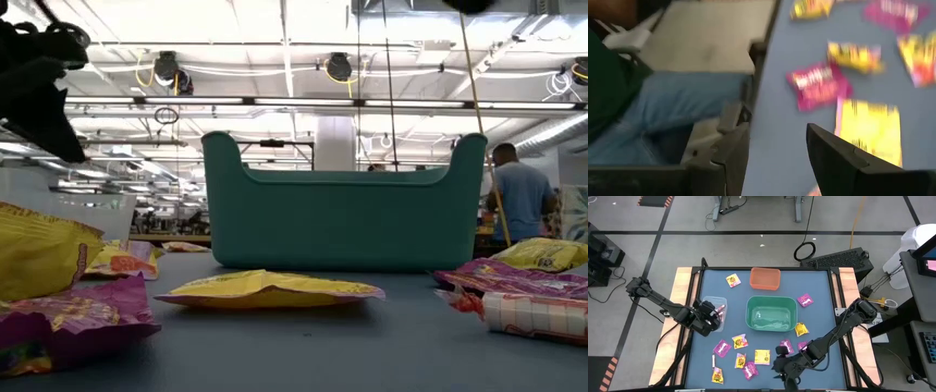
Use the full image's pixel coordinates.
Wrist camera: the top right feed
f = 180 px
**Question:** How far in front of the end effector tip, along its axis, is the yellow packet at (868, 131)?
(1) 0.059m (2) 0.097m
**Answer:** (2) 0.097m

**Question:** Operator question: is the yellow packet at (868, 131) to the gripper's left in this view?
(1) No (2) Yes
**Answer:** (1) No

